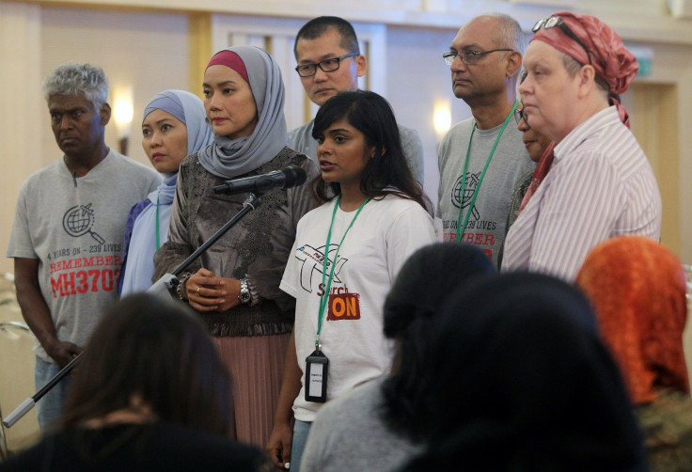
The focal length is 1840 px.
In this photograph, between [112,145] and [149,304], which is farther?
[112,145]

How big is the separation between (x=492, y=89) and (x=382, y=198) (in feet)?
4.08

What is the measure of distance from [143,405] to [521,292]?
703 mm

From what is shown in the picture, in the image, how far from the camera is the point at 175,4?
13.1 metres

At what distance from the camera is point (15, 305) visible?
998 centimetres

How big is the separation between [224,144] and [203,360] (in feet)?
11.4

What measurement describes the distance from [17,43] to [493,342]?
10.5m

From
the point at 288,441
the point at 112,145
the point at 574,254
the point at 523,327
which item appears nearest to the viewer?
the point at 523,327

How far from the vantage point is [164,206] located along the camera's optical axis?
7.09 meters

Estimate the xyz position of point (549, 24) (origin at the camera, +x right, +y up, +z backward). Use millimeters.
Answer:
(526, 545, -4750)

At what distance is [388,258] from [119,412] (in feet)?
8.74

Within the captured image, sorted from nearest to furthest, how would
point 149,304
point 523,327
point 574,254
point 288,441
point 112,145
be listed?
1. point 523,327
2. point 149,304
3. point 574,254
4. point 288,441
5. point 112,145

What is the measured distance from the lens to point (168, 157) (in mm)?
7387

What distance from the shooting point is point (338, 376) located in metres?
5.29

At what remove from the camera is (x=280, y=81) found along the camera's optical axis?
6.55 meters

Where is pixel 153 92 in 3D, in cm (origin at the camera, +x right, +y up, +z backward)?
(-138, 103, -1322)

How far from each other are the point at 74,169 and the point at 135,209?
1.57 ft

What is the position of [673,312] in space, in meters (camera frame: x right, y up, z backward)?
(0.56, -0.13, -3.16)

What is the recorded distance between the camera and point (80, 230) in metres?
7.41

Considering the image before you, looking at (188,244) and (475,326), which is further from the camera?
(188,244)

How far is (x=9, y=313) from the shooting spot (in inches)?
388

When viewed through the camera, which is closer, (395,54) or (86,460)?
(86,460)

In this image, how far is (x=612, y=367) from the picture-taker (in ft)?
7.47
